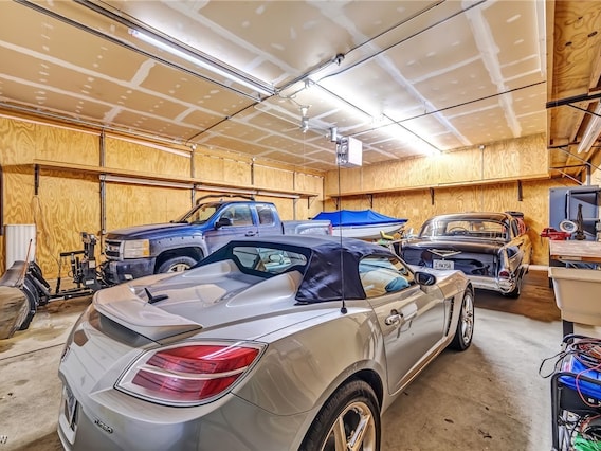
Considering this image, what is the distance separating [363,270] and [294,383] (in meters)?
1.14

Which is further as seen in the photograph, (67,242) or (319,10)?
(67,242)

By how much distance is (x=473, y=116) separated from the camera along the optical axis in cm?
678

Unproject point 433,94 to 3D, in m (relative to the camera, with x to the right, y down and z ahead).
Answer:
(2.48, -2.46, 5.49)

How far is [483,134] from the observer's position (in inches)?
322

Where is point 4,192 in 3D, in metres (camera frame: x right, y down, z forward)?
(-5.86, -0.66, 5.33)

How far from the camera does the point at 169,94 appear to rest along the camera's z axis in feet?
16.9

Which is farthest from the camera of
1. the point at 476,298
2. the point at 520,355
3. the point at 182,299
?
the point at 476,298

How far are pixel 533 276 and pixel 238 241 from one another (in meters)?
7.98

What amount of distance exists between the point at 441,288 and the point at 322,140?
6.50 metres

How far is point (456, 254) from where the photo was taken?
4545 millimetres

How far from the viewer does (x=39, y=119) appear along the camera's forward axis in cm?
573

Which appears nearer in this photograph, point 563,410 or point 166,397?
point 166,397

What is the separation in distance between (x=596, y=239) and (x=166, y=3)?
305 inches

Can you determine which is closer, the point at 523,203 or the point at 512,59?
the point at 512,59

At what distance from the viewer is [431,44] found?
12.9 ft

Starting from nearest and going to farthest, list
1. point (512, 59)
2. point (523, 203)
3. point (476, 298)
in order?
point (512, 59) < point (476, 298) < point (523, 203)

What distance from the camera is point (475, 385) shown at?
245 centimetres

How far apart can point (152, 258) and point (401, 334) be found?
4.04 meters

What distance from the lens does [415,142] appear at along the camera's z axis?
8775 millimetres

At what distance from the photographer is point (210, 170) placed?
8.85 meters

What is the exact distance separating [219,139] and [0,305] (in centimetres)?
573

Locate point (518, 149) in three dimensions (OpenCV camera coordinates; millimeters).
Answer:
(6276, -2188, 8555)
